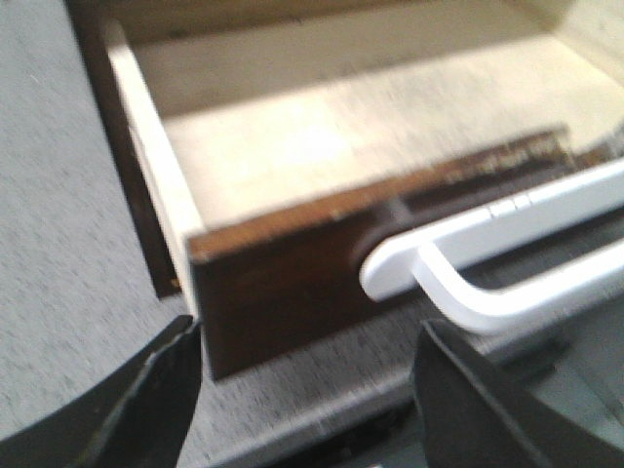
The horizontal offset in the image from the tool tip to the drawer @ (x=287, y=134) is 1.2 cm to the left.
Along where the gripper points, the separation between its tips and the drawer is 17.5 cm.
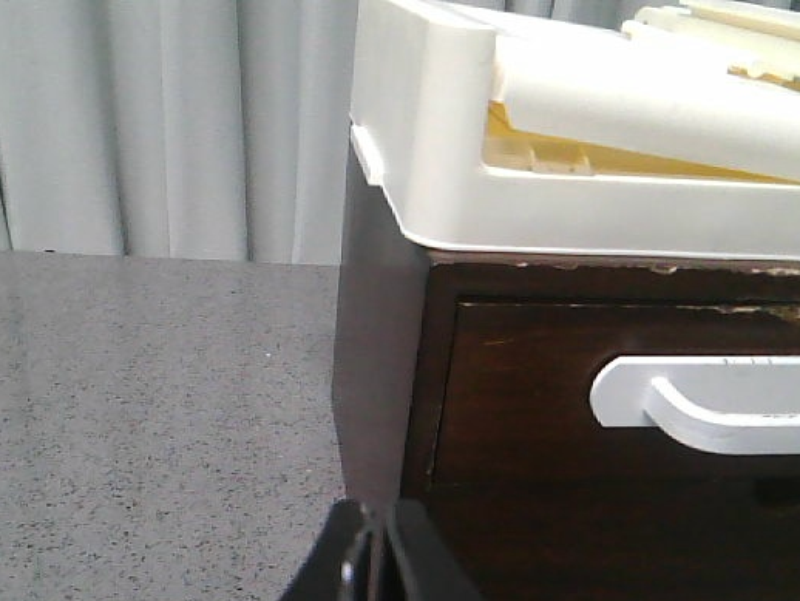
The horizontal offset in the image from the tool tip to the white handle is 13.8 cm to the right.
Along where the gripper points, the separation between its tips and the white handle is 16.4 cm.
